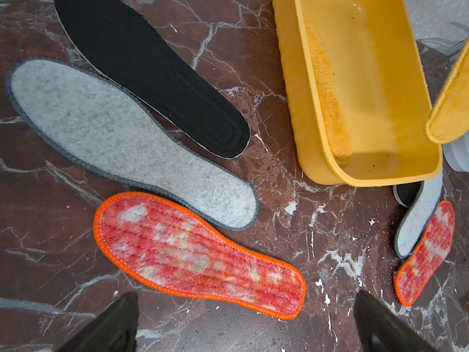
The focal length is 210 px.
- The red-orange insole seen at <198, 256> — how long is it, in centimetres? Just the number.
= 23.9
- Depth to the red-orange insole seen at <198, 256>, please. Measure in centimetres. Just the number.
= 22.0
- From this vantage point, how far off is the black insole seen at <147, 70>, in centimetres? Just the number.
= 23.1
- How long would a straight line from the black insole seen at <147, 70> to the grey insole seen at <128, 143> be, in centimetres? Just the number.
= 8.0
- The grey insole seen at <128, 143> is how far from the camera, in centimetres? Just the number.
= 21.2
